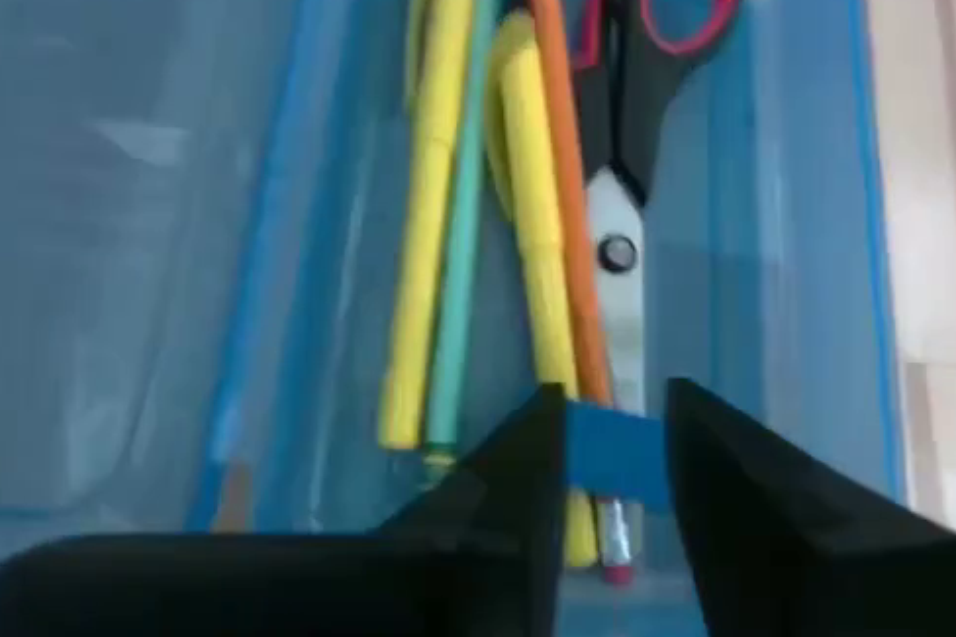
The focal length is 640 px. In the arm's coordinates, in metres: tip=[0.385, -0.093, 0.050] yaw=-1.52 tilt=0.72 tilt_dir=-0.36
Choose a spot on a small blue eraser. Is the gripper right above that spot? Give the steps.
Small blue eraser: at (608, 443)
Spot straight below the gripper: (523, 436)
Error right in the image ≈ 0.017 m
Error up in the image ≈ -0.002 m
Image right, in the arm's axes = (cos(yaw), sin(yaw)) = (cos(-1.52), sin(-1.52)) = (0.051, -0.999)
Image up, in the arm's axes = (-sin(yaw), cos(yaw)) = (0.999, 0.051)
Move = error right × image right + error up × image up = 0.017 × (0.051, -0.999) + (-0.002) × (0.999, 0.051) = (-0.001, -0.017) m
Target = tip + move = (0.385, -0.093) + (-0.001, -0.017) = (0.384, -0.110) m
Distance to move = √((-0.001)² + (-0.017)²) = 0.017 m
Lined up (within 0.02 m)? 0.017 < 0.02, so yes
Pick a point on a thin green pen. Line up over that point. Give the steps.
Thin green pen: at (473, 155)
Spot straight below the gripper: (523, 436)
Error right in the image ≈ -0.018 m
Error up in the image ≈ 0.070 m
Image right, in the arm's axes = (cos(yaw), sin(yaw)) = (cos(-1.52), sin(-1.52)) = (0.051, -0.999)
Image up, in the arm's axes = (-sin(yaw), cos(yaw)) = (0.999, 0.051)
Move = error right × image right + error up × image up = -0.018 × (0.051, -0.999) + 0.070 × (0.999, 0.051) = (0.069, 0.022) m
Target = tip + move = (0.385, -0.093) + (0.069, 0.022) = (0.454, -0.071) m
Distance to move = √(0.069² + 0.022²) = 0.072 m
Lined up before the move (within 0.02 m)? 0.072 ≥ 0.02, so no
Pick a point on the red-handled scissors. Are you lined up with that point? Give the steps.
Red-handled scissors: at (633, 75)
Spot straight below the gripper: (523, 436)
Error right in the image ≈ 0.025 m
Error up in the image ≈ 0.101 m
Image right, in the arm's axes = (cos(yaw), sin(yaw)) = (cos(-1.52), sin(-1.52)) = (0.051, -0.999)
Image up, in the arm's axes = (-sin(yaw), cos(yaw)) = (0.999, 0.051)
Move = error right × image right + error up × image up = 0.025 × (0.051, -0.999) + 0.101 × (0.999, 0.051) = (0.102, -0.020) m
Target = tip + move = (0.385, -0.093) + (0.102, -0.020) = (0.487, -0.113) m
Distance to move = √(0.102² + (-0.020)²) = 0.104 m
Lined up (within 0.02 m)? 0.104 ≥ 0.02, so no
